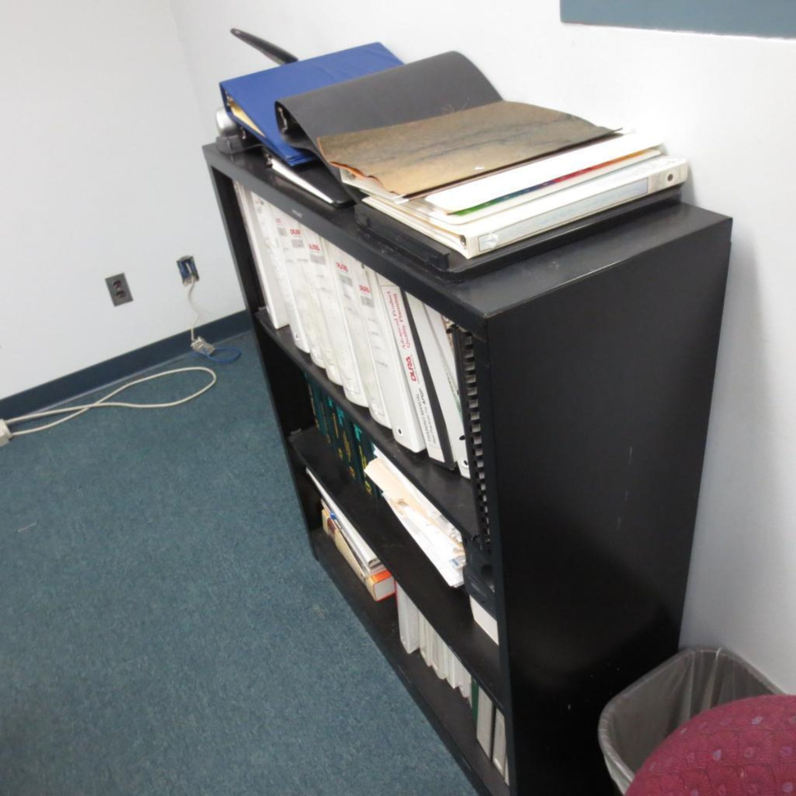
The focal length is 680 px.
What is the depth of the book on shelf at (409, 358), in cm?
83.0
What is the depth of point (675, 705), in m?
0.949
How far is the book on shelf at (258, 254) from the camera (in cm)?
119.5
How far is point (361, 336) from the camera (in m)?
0.929
